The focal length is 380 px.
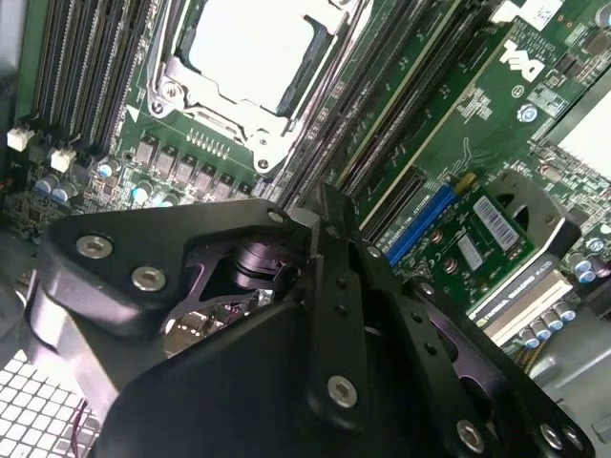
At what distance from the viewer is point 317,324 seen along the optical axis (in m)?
0.078

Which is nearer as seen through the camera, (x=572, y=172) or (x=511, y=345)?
(x=572, y=172)

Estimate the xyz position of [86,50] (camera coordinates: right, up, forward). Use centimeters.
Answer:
(-9.6, 7.8, 16.5)

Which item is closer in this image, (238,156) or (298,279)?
(298,279)

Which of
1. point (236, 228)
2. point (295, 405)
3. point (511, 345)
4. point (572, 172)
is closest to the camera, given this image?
point (295, 405)

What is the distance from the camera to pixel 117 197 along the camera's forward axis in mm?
205

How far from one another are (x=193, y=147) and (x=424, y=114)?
0.110 meters

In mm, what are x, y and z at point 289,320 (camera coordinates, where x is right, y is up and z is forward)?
(-3, -21, 85)

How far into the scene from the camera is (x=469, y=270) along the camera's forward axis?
5.85 inches

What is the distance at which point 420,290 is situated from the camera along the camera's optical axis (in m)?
0.120

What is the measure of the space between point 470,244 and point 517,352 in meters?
0.137

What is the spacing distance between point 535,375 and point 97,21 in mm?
308

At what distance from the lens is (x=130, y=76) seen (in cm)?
17.1

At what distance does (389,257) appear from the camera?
209 millimetres

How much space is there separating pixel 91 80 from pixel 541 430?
0.207 metres

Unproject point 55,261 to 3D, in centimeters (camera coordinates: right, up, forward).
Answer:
(-4.5, -0.6, 6.7)

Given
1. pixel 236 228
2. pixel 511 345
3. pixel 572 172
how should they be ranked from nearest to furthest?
pixel 236 228
pixel 572 172
pixel 511 345

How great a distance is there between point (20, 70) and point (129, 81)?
0.051 m

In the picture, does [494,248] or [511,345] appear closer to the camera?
[494,248]

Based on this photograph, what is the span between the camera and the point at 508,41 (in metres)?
0.156

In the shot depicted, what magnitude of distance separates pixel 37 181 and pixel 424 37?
0.199 metres

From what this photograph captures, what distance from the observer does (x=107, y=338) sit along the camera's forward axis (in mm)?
68

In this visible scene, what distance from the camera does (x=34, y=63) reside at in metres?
0.169
